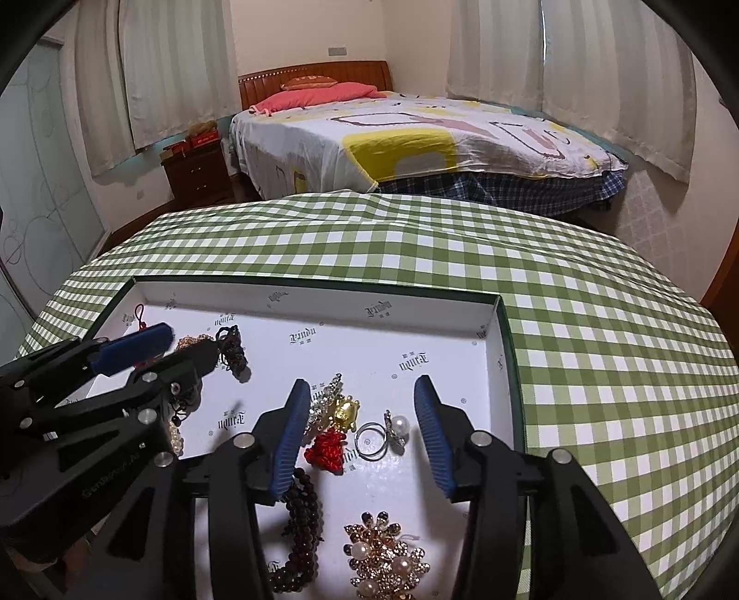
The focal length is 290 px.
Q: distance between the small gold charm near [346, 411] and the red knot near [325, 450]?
Roughly 2.7 cm in a straight line.

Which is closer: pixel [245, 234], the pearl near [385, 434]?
I'd say the pearl near [385, 434].

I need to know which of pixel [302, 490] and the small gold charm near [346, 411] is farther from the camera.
I'd go with the small gold charm near [346, 411].

